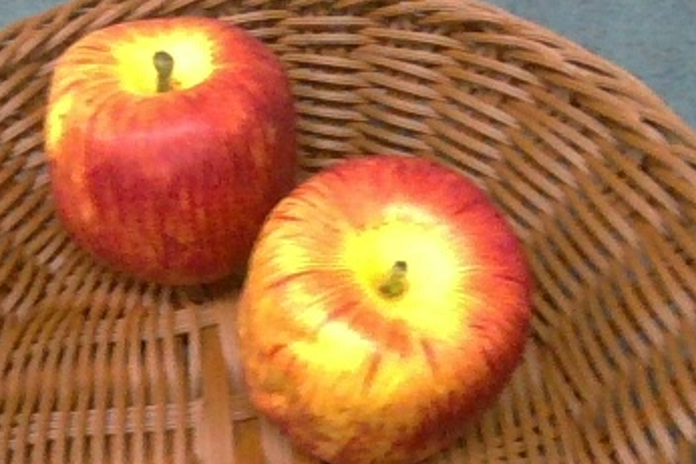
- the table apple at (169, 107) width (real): 6.4 cm
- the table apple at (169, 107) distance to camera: 19.5 cm
